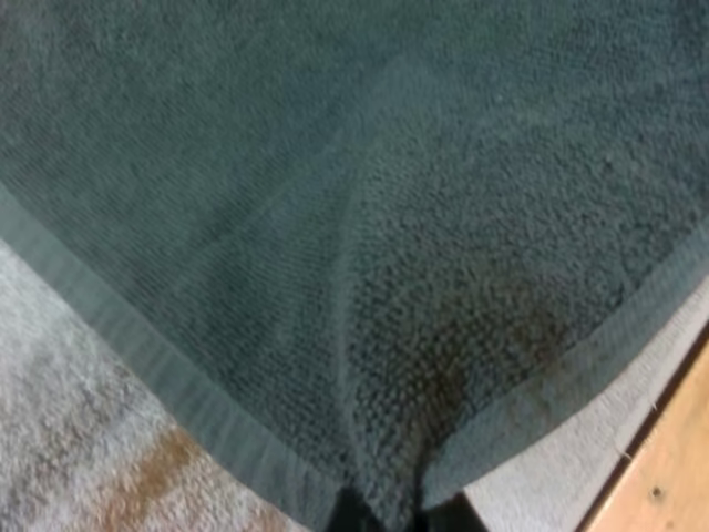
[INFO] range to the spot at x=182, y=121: 6.0 inches
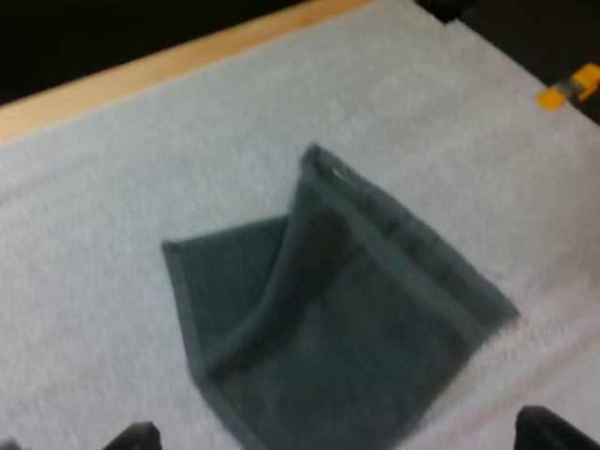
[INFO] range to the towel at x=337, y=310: 18.9 inches
